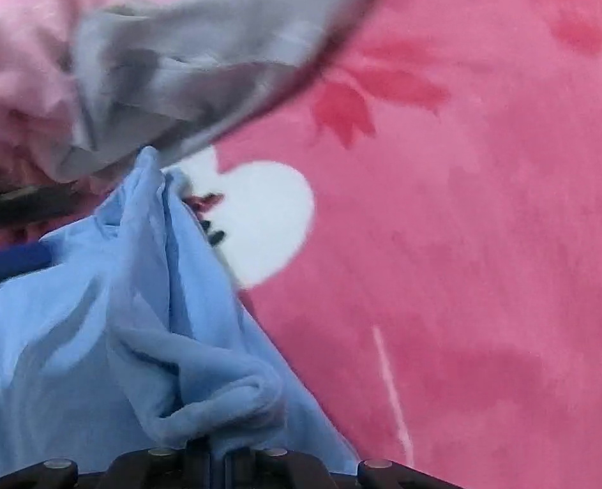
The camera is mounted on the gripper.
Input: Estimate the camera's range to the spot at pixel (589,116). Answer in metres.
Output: about 0.20 m
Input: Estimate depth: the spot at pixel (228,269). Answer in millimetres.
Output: about 256 mm
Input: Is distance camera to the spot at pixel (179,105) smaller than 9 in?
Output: no
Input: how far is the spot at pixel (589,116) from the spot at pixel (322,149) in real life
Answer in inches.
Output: about 6 in
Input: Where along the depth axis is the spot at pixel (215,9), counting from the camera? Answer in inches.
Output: about 12 in
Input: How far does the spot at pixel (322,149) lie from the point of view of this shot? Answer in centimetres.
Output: about 28 cm
